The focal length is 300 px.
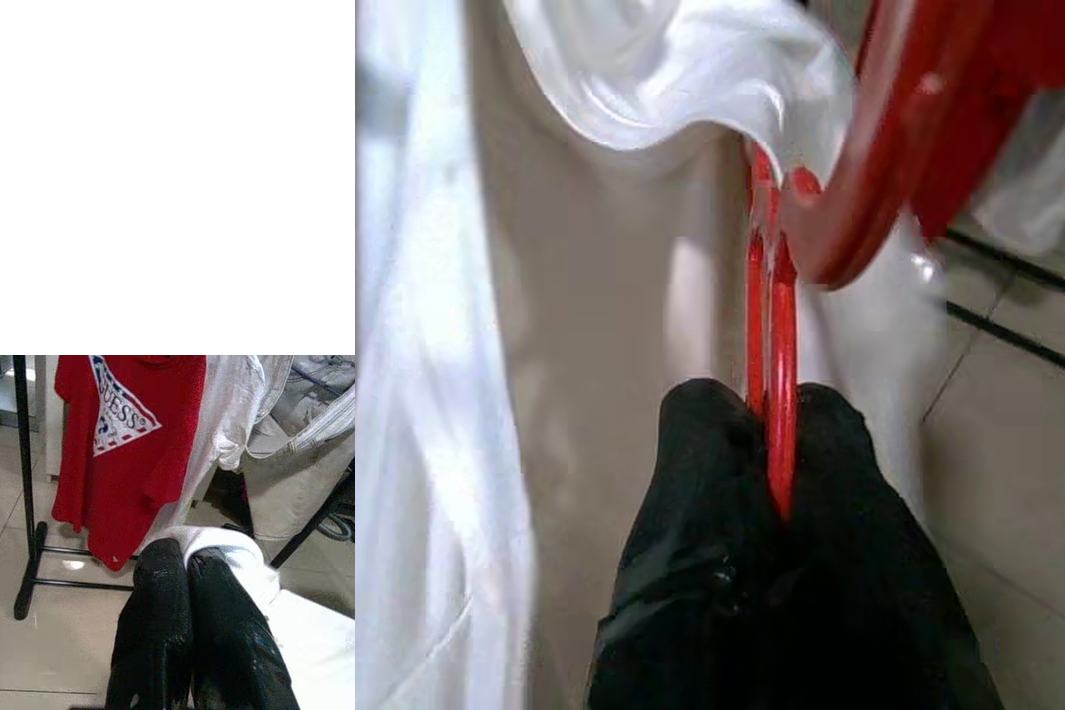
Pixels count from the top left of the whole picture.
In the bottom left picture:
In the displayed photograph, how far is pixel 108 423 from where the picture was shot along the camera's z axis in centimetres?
64.2

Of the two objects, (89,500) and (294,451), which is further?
(89,500)

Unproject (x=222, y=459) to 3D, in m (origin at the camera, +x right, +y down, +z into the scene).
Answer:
(0.090, -0.147, 0.616)

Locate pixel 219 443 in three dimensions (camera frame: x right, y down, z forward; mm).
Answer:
(82, -176, 600)

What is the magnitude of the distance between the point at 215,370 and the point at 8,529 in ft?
2.83

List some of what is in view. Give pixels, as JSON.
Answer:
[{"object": "white cloth", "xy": [230, 550]}]

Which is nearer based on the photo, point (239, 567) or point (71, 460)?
point (239, 567)

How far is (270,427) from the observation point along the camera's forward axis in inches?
30.22

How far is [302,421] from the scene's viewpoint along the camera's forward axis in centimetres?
72.6

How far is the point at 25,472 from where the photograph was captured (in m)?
0.69

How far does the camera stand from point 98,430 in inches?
26.10

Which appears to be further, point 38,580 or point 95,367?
point 38,580

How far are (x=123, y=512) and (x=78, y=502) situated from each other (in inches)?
6.21

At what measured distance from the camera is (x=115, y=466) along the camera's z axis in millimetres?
680

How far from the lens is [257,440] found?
73.9cm

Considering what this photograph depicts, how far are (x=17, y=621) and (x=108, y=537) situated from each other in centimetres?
34.6

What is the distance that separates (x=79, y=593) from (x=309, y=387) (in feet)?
2.70

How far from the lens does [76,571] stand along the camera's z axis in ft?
3.22
